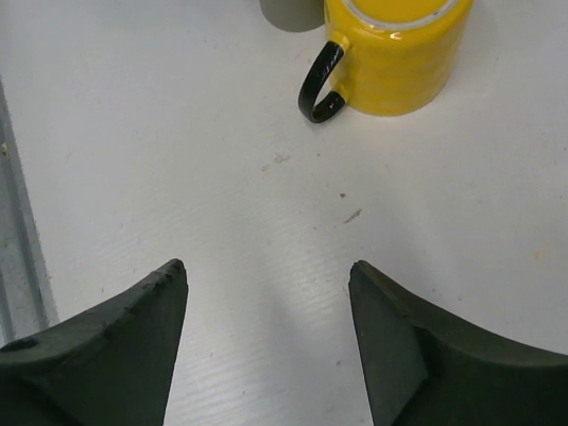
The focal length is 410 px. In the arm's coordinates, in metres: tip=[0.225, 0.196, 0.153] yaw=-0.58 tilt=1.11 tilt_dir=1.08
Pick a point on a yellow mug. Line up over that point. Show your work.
Yellow mug: at (396, 15)
Spot straight below the gripper: (308, 288)
Error right in the image ≈ 0.059 m
Error up in the image ≈ 0.139 m
Image right, in the arm's axes = (cos(yaw), sin(yaw)) = (cos(-0.58), sin(-0.58)) = (0.836, -0.548)
Image up, in the arm's axes = (-sin(yaw), cos(yaw)) = (0.548, 0.836)
Move = error right · image right + error up · image up = 0.059 · (0.836, -0.548) + 0.139 · (0.548, 0.836) = (0.125, 0.084) m
New position = tip + move = (0.225, 0.196) + (0.125, 0.084) = (0.350, 0.280) m
Length of the move = √(0.125² + 0.084²) = 0.151 m
Lined up to begin with (within 0.02 m)? 0.151 ≥ 0.02, so no
